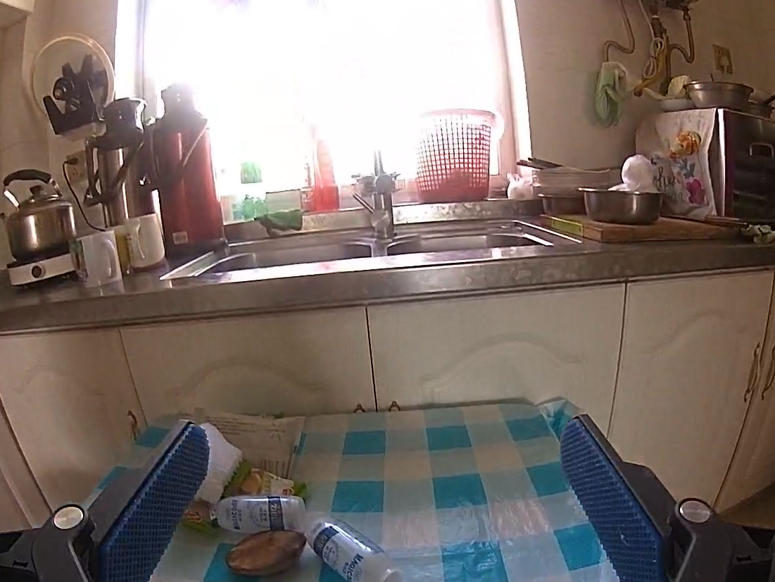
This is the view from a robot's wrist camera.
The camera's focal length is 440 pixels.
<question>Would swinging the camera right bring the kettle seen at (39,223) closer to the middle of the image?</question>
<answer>no</answer>
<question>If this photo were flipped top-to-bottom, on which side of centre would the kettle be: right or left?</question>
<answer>left</answer>
